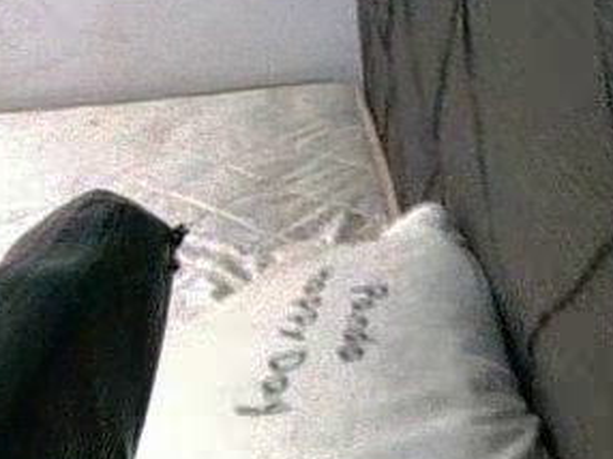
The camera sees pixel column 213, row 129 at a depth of 1.23 m.
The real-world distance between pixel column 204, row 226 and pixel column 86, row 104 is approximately 0.47 m.
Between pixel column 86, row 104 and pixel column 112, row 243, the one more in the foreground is pixel column 112, row 243.
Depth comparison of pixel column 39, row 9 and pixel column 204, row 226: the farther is pixel column 39, row 9.
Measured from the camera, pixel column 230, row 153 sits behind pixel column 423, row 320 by 0.64 m.
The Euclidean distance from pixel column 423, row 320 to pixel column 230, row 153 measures 0.68 m.
